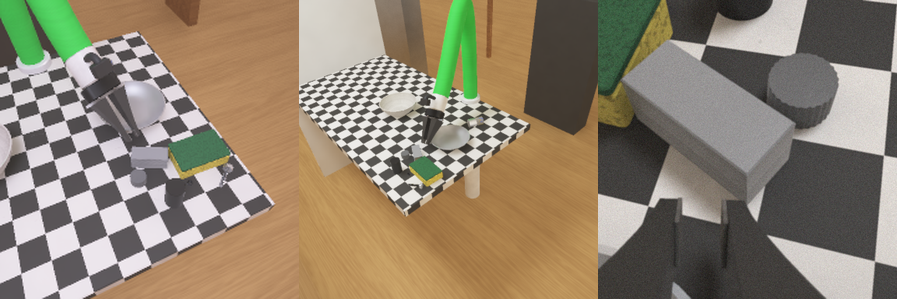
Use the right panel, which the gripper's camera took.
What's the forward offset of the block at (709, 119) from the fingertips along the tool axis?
approx. 2.7 cm

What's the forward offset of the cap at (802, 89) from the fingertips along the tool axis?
approx. 5.1 cm

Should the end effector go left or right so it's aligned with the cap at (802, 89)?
right

